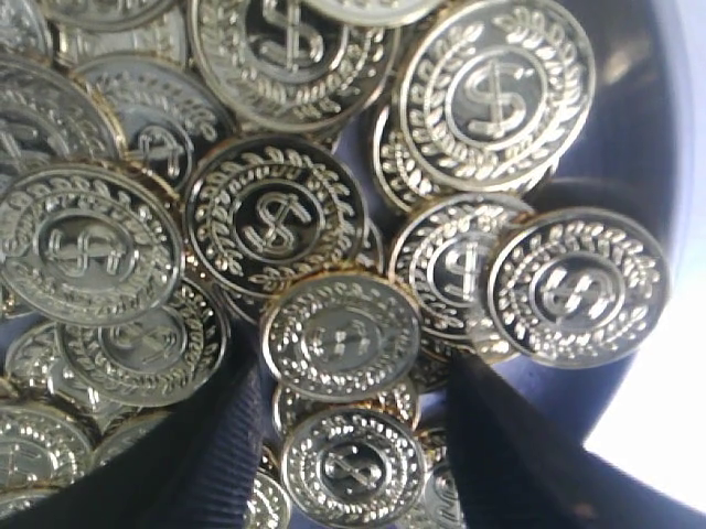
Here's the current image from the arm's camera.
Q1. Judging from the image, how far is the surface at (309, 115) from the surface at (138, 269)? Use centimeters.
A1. 4.1

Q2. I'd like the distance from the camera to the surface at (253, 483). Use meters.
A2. 0.111

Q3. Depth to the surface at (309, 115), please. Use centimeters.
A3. 9.1

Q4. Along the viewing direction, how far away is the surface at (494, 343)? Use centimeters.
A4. 11.2

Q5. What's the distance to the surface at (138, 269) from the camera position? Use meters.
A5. 0.098

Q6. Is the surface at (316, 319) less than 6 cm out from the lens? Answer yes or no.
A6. No

